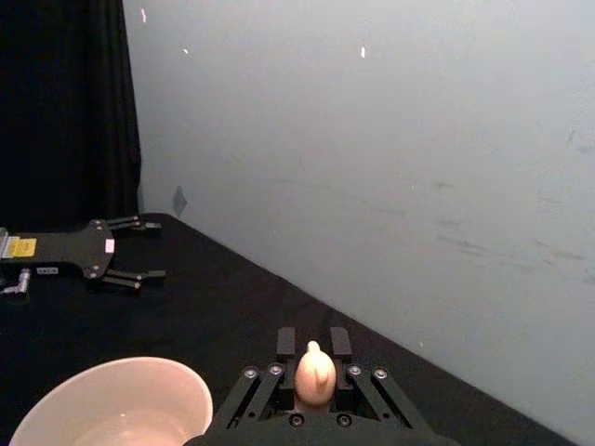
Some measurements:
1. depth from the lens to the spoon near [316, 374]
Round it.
0.13 meters.
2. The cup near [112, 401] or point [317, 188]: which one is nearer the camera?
The cup near [112, 401].
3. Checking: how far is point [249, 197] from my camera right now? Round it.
0.67 meters.
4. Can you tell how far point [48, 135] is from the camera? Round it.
0.85 meters.
